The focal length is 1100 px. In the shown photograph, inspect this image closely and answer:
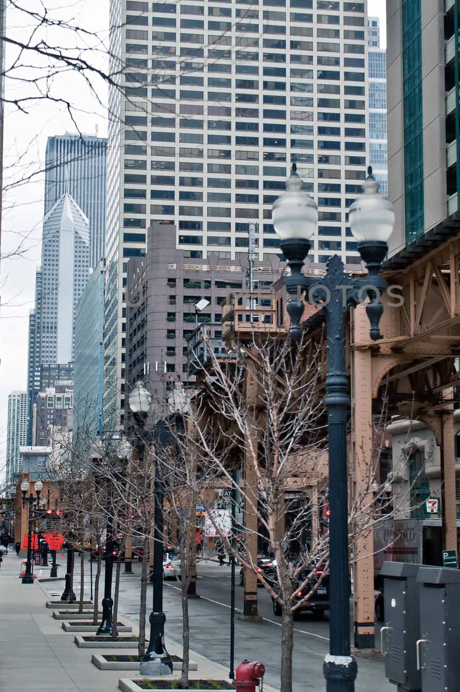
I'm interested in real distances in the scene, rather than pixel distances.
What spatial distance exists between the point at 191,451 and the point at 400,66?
4841cm

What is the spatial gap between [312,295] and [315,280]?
0.41m

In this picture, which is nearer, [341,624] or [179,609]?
[341,624]

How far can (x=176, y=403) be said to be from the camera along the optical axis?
70.6ft

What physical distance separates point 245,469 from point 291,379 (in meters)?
8.86

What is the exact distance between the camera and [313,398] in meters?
24.0

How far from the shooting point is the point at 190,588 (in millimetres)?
47685

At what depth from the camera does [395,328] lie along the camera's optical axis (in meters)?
27.5

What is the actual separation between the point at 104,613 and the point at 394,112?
4529 centimetres

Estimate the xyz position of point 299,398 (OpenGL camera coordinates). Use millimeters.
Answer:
(1615, -1218, -25490)

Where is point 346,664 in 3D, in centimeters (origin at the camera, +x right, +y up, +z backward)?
(102, -279, -975)

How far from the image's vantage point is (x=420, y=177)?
6127cm

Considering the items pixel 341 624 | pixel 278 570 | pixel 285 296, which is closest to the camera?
pixel 341 624

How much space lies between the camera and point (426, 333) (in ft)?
84.8

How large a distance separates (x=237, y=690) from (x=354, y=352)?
44.5 ft

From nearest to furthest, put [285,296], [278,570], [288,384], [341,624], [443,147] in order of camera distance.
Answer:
[341,624] < [278,570] < [288,384] < [285,296] < [443,147]

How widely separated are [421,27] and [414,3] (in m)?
2.53

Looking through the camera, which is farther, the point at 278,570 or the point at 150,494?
the point at 150,494

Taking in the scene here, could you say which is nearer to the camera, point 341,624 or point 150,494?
point 341,624

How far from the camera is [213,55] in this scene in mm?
8602

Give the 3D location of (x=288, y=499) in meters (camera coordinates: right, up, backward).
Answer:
(1.93, -5.05, -36.62)

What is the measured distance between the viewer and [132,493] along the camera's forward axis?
28.3 meters

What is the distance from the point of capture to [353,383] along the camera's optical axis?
27.4 metres
